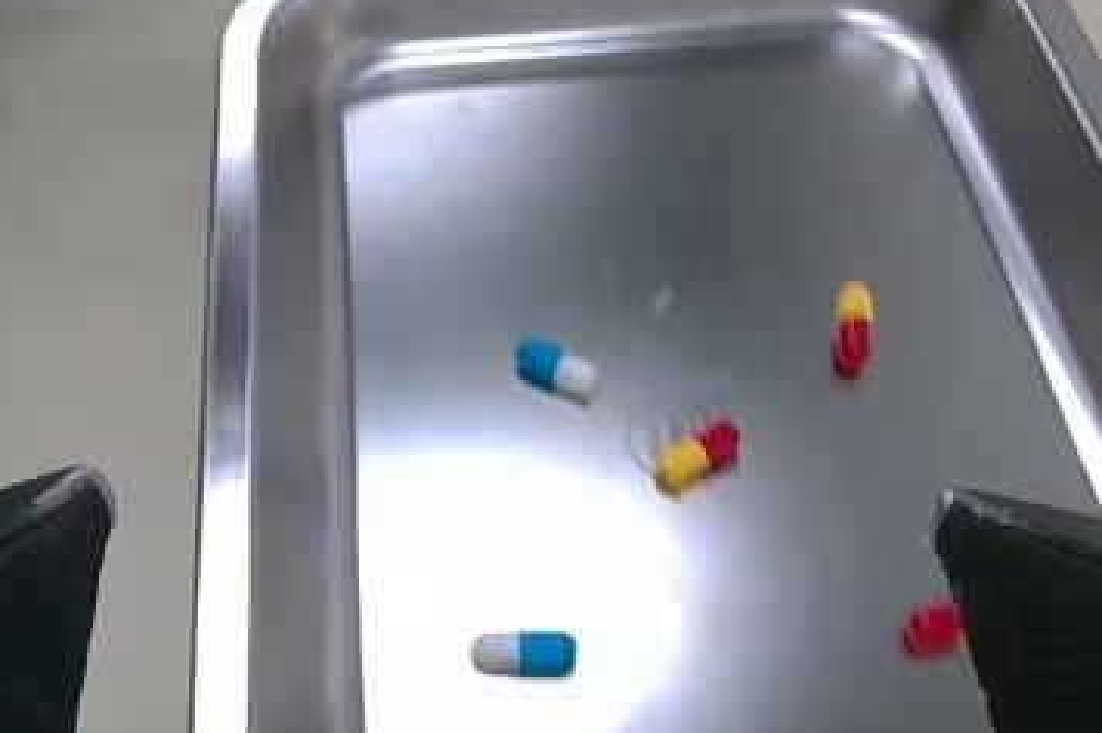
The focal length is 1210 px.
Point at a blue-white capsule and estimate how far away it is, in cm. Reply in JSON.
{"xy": [546, 366], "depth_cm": 27.1}
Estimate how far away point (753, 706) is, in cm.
23.1
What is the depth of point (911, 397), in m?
0.266
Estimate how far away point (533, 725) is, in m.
0.230
